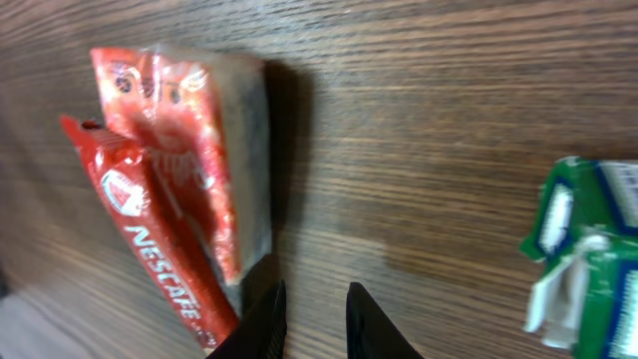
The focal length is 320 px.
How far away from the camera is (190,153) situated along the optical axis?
9.3cm

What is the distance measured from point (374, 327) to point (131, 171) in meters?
0.074

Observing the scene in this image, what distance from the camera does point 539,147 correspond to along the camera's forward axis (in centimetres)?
7.5

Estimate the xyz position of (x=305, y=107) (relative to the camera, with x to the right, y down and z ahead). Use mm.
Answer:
(-3, -22, 102)

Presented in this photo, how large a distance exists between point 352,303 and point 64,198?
0.215 meters

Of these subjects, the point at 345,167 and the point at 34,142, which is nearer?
the point at 345,167

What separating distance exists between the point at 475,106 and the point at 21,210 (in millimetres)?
327

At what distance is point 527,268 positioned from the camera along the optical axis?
3.33 inches

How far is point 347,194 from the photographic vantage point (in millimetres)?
104

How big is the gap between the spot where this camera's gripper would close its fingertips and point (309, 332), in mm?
49

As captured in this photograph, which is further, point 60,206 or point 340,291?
point 60,206

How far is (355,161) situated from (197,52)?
0.055 metres

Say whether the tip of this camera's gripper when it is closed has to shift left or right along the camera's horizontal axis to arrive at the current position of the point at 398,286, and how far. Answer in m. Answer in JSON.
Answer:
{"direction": "right", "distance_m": 0.027}

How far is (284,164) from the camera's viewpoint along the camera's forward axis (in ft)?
0.369

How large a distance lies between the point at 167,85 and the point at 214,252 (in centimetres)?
5.4

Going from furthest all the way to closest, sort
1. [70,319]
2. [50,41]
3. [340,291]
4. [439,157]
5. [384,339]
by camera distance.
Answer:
[70,319] > [50,41] > [340,291] > [439,157] > [384,339]

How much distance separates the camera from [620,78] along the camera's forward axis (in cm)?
6.5

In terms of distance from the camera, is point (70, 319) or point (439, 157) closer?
point (439, 157)

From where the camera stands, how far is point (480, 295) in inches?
3.67

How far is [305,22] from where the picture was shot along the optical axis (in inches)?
3.66

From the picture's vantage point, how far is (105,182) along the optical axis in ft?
0.303

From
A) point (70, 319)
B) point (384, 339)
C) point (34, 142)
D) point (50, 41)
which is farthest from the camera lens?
point (70, 319)

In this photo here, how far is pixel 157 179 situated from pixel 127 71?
0.034m

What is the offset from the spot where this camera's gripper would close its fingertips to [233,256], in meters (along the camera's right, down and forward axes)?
(-0.027, -0.009, 0.011)

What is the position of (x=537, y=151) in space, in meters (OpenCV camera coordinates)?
(0.052, -0.007, 0.075)

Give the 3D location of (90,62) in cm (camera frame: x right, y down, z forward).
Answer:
(-10.6, -5.5, 15.0)

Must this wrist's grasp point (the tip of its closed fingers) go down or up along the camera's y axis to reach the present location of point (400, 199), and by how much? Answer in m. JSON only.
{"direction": "up", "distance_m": 0.029}
